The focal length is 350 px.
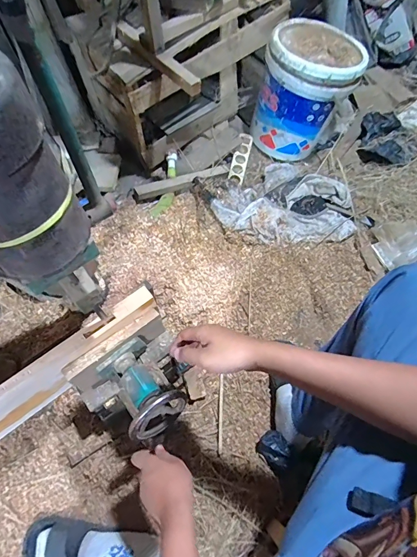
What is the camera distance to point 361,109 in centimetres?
134.6

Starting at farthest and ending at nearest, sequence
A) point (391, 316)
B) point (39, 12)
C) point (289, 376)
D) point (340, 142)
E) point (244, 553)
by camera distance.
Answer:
point (340, 142) → point (39, 12) → point (244, 553) → point (391, 316) → point (289, 376)

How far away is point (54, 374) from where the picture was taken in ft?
2.188

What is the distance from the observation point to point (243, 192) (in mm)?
1146

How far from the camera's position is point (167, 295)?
0.865m

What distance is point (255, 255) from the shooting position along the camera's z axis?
106.3 cm

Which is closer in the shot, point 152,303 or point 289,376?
point 289,376

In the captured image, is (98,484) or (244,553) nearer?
(244,553)

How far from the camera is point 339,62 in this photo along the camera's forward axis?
3.392 feet

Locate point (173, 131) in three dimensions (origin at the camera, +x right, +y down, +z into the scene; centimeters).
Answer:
(-11.9, -49.9, 118.7)

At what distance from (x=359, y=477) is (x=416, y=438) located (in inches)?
3.75

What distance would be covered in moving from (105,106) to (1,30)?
363 mm

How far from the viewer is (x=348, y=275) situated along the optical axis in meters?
1.056

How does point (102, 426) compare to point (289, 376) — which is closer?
point (289, 376)

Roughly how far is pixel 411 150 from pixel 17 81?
139.5 cm

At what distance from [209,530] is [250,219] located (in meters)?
0.792

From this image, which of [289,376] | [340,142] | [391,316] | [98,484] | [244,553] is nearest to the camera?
[289,376]

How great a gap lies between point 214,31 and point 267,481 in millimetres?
1170

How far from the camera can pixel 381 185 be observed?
3.954 feet

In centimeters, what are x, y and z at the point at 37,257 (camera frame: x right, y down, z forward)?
(-18.6, -2.3, 38.3)

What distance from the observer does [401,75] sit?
148.8 cm

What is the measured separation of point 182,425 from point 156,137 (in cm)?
94.2

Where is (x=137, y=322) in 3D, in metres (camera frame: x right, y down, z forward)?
(-0.142, 0.087, 0.704)
